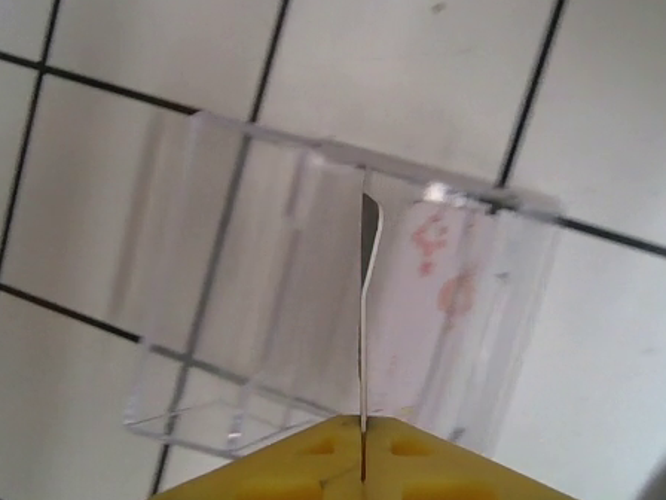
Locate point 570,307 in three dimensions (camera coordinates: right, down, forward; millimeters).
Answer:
(87, 21, 213)

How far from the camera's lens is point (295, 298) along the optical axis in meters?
0.237

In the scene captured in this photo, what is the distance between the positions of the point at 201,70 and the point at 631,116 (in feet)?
0.540

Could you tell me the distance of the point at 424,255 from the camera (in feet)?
0.600

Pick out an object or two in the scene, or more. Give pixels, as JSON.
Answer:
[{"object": "see-through plastic box", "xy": [251, 322]}]

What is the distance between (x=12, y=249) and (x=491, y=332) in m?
0.211

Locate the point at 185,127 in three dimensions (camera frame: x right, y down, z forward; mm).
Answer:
(-61, -50, 242)

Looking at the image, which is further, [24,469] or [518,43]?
[24,469]

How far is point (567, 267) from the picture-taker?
212mm

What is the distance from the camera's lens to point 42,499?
275 mm

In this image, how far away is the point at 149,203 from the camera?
249 mm

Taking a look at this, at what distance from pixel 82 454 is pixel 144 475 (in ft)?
0.103

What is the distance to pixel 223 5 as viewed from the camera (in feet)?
0.765

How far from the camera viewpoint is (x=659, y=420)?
0.209m

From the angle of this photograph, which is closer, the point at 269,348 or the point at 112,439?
the point at 269,348

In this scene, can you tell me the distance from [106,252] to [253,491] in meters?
0.206

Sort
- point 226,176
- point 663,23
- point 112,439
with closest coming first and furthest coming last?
point 663,23 → point 226,176 → point 112,439

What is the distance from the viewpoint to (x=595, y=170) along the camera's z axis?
20.6cm
